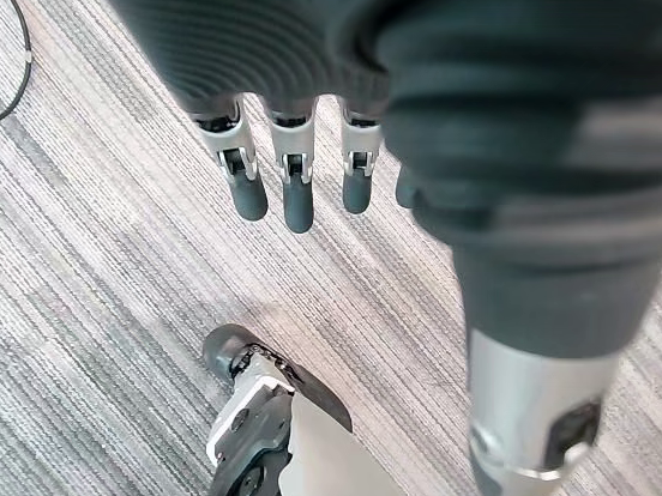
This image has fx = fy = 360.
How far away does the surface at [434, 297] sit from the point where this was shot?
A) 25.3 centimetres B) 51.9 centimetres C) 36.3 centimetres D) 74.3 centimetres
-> B) 51.9 centimetres
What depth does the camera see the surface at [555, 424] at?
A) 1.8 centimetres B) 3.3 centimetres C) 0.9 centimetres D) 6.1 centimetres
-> D) 6.1 centimetres
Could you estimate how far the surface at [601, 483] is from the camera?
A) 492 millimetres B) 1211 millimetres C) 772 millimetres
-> A) 492 millimetres
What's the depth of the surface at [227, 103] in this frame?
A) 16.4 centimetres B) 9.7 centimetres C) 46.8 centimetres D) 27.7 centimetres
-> B) 9.7 centimetres
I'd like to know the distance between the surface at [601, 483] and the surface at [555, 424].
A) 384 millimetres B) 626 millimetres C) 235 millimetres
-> B) 626 millimetres
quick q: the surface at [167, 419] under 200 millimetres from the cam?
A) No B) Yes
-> A) No
